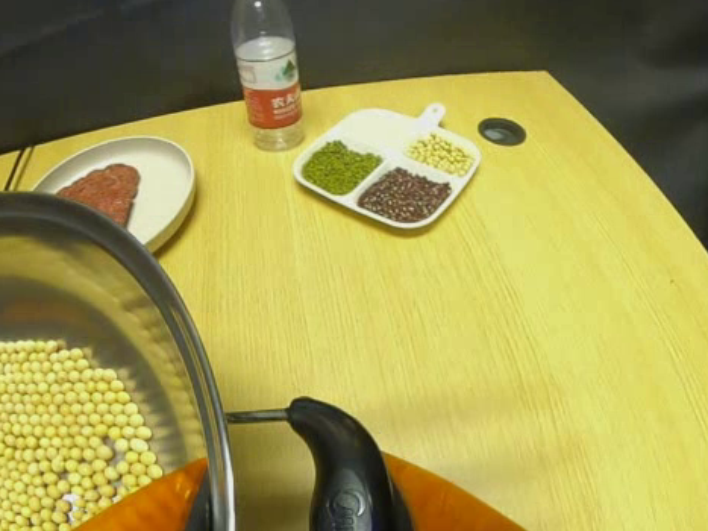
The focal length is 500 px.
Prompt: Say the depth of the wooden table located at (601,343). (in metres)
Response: 0.339 m

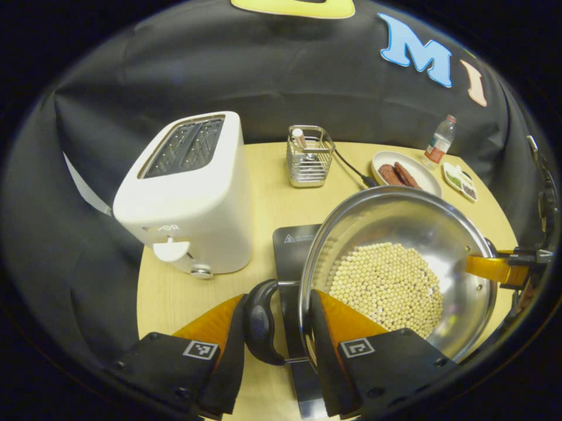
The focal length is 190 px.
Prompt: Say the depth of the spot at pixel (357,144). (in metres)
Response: 0.518 m

